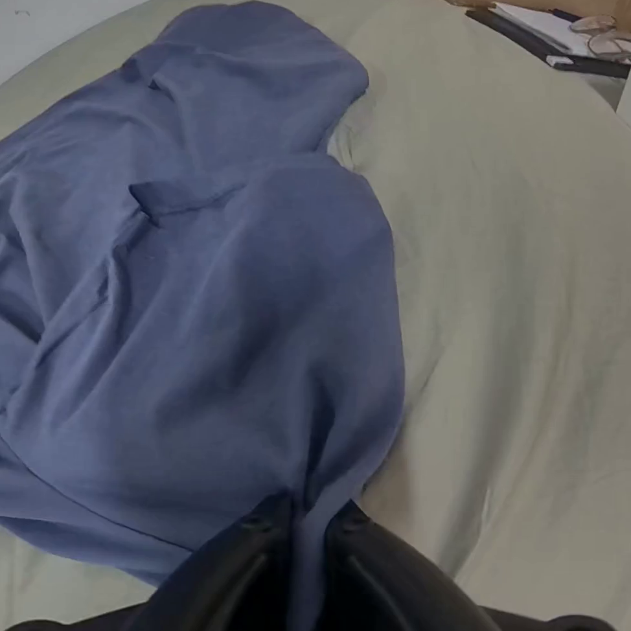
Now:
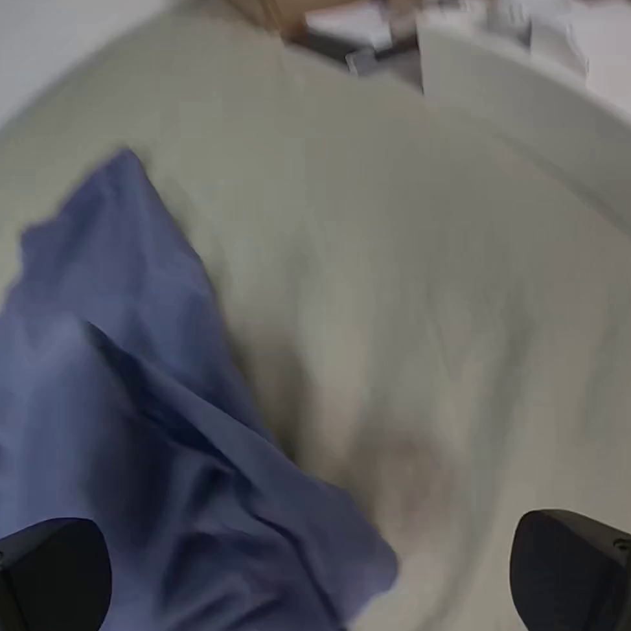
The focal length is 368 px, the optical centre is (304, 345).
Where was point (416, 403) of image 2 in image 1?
[620, 394]
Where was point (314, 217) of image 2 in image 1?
[530, 179]
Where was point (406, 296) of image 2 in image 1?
[617, 287]
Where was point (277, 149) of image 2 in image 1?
[484, 103]
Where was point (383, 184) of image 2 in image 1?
[593, 177]
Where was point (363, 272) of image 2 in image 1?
[581, 249]
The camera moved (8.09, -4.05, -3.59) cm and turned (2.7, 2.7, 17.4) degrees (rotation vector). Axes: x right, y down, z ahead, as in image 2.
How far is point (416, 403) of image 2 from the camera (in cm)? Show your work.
In image 1: (620, 394)
Lens distortion: too large to triangulate
Depth ≈ 16.2 cm
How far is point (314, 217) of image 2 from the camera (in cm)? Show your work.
In image 1: (530, 179)
Lens distortion: too large to triangulate
Depth ≈ 21.5 cm
